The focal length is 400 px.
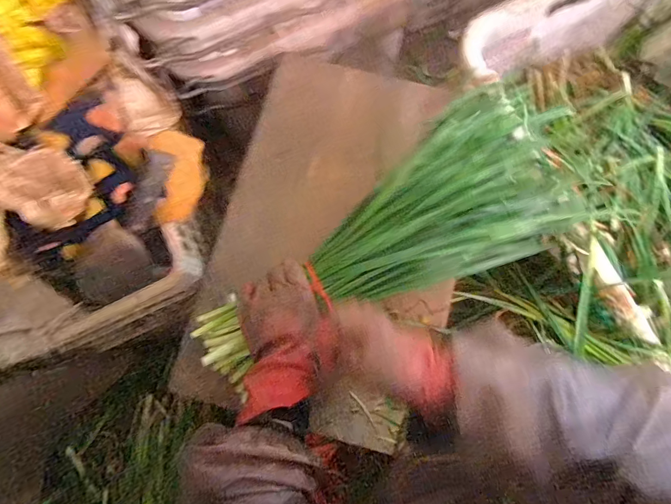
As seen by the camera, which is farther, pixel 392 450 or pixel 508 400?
pixel 392 450

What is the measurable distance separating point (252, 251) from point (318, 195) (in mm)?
117

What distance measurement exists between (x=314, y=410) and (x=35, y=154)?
390 millimetres

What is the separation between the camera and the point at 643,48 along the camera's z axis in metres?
0.722

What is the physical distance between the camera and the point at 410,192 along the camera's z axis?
43.8 cm

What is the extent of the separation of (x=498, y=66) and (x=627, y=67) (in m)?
0.308

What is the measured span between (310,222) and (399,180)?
0.495ft

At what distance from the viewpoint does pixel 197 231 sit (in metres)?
0.586

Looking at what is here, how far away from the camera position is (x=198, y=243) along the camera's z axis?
1.832 feet

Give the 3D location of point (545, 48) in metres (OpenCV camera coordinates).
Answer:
(0.374, -0.361, 0.685)

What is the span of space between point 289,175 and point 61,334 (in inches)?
12.77

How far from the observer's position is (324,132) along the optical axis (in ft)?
1.846

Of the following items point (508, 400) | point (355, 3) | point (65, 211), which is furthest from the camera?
point (355, 3)

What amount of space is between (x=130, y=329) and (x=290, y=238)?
0.305 metres

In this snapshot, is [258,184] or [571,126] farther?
[571,126]

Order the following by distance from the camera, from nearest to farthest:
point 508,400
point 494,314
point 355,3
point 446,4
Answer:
point 508,400, point 494,314, point 355,3, point 446,4

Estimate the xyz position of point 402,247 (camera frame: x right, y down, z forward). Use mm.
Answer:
(74, -5, 434)

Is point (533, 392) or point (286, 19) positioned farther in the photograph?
point (286, 19)

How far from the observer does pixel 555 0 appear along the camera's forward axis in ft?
2.012

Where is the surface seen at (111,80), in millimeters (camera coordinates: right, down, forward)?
(-252, -194, 471)

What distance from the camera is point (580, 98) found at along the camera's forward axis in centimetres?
68.5

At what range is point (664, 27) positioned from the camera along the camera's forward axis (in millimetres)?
678

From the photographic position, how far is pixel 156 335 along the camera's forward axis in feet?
2.318
